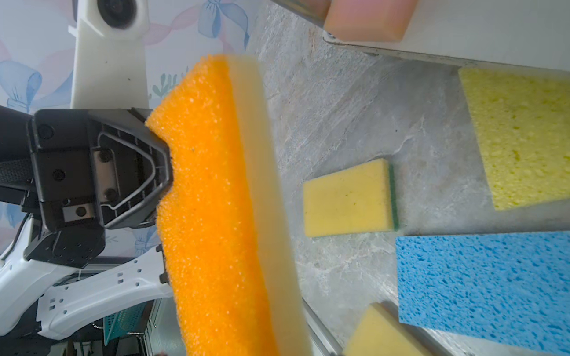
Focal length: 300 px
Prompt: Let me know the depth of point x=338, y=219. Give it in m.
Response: 0.357 meters

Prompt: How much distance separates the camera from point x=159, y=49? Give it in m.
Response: 0.581 meters

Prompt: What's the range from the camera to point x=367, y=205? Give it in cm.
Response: 33.2 centimeters

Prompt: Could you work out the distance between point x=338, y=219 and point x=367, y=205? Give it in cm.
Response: 4.0 centimeters

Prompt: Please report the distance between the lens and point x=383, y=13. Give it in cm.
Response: 26.3 centimeters

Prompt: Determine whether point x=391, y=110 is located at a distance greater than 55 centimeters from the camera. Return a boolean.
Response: false

